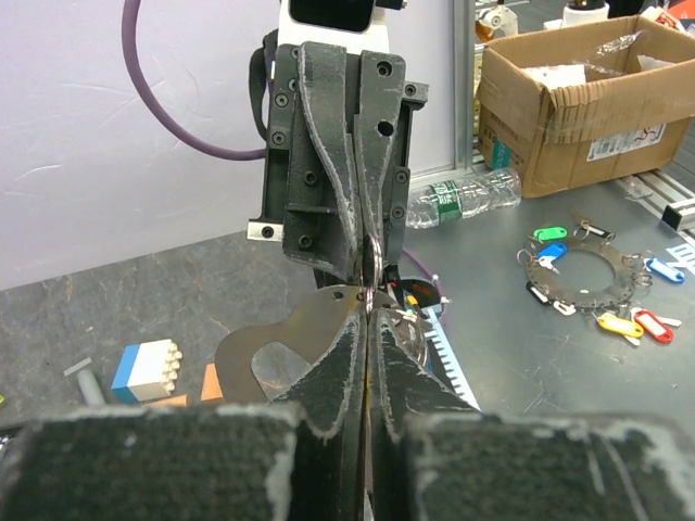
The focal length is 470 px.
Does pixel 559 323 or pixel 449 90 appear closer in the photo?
pixel 559 323

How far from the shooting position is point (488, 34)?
1.198 metres

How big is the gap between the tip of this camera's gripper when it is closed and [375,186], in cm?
5.7

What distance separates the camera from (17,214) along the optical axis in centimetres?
75.4

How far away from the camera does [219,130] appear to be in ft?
2.411

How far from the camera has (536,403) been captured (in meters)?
0.480

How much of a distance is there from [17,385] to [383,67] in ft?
2.105

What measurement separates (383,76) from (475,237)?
51.2 centimetres

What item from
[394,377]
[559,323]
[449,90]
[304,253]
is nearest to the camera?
[394,377]

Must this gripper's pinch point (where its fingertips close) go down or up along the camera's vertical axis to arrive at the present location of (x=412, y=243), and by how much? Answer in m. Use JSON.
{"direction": "up", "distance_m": 0.044}

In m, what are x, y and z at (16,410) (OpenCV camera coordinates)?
(-0.399, 0.182, 0.587)

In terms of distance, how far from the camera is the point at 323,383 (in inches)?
3.47

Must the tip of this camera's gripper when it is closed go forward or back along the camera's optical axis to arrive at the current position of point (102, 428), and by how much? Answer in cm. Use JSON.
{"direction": "back", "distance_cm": 11.5}

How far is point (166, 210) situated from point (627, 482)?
0.839m

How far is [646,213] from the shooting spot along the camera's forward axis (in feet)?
2.225

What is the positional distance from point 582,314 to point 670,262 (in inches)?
6.42

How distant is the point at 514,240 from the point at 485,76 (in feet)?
0.893

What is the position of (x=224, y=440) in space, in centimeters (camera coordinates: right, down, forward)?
(-0.8, 1.2, 3.3)

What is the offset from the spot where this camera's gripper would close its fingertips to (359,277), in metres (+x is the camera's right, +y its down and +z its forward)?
(-0.002, -0.013, 0.009)

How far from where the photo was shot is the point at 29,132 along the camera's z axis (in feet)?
2.251

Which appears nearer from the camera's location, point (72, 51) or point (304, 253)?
point (304, 253)

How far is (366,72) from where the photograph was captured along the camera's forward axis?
8.38 inches

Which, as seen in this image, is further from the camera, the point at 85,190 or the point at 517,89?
the point at 85,190

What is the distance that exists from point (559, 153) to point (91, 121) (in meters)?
0.684

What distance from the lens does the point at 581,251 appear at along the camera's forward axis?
25.00 inches

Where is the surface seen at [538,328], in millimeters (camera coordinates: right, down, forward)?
(230, 82, 552)

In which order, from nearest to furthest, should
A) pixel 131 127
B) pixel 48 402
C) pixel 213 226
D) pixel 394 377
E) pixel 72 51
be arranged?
1. pixel 394 377
2. pixel 48 402
3. pixel 72 51
4. pixel 131 127
5. pixel 213 226
